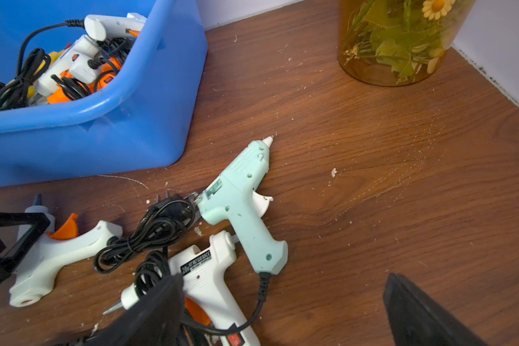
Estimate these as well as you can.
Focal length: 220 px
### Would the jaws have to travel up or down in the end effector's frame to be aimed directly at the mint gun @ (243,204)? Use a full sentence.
In the tool frame, pointing straight at the mint gun @ (243,204) requires the gripper to move down.

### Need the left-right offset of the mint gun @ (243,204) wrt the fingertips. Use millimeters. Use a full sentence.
Laterally, the mint gun @ (243,204) lies away from the gripper tips by 37 mm to the left.

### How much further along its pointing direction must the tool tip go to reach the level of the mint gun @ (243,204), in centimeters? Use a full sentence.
The axial distance from the jaws to the mint gun @ (243,204) is 11 cm.

